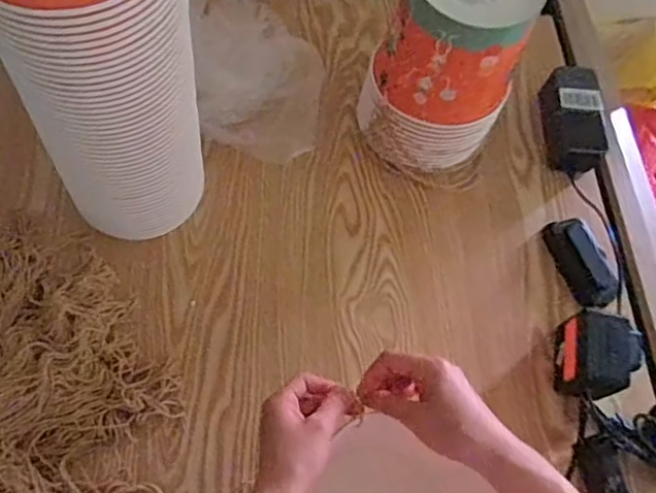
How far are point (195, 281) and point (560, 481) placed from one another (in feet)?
1.361

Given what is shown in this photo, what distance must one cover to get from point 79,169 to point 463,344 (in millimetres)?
459

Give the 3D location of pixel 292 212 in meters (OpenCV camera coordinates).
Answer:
(-0.046, -0.041, 0.734)

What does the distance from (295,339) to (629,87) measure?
909 millimetres

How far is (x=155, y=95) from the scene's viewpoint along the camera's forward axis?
534 mm

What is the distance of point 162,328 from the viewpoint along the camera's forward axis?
0.647 metres

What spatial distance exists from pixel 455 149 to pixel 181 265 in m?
0.353

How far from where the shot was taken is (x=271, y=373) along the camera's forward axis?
2.134 ft

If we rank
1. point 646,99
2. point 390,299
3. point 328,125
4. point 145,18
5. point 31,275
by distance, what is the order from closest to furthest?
1. point 145,18
2. point 31,275
3. point 390,299
4. point 328,125
5. point 646,99

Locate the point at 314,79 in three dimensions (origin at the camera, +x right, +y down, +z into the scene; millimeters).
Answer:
(-21, -210, 769)

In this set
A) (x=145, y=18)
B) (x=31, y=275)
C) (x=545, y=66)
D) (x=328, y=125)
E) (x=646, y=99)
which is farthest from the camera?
(x=646, y=99)

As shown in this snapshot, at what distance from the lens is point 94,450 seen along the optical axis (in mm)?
568

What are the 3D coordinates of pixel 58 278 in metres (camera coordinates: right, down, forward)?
(-0.298, 0.036, 0.627)

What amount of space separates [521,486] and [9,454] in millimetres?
440

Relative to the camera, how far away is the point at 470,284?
729mm

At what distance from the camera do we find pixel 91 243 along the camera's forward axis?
0.671m

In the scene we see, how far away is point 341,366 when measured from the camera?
0.662m

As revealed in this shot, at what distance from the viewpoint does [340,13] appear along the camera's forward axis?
88.0 centimetres

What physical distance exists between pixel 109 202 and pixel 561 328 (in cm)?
51.5

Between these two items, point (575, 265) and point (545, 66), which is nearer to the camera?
point (575, 265)

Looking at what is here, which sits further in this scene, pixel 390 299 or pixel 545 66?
pixel 545 66

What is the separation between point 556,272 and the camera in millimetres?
745

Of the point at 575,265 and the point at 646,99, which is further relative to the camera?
the point at 646,99
